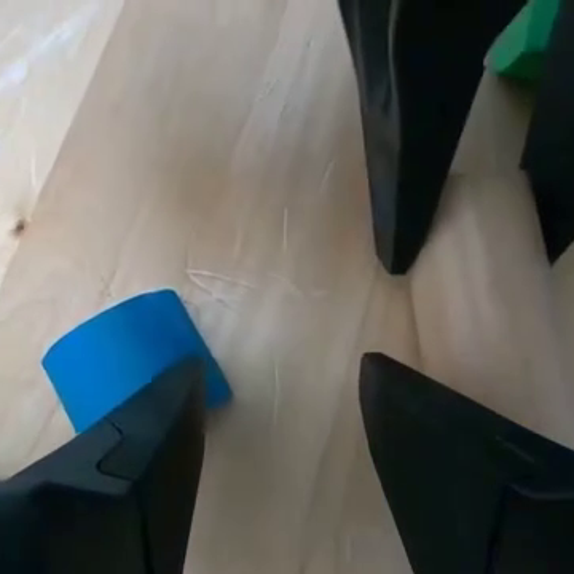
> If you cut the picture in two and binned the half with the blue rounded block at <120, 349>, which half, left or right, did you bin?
Left.
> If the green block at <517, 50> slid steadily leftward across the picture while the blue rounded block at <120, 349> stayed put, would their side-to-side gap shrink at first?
Yes.
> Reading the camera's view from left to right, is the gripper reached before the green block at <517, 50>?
Yes.
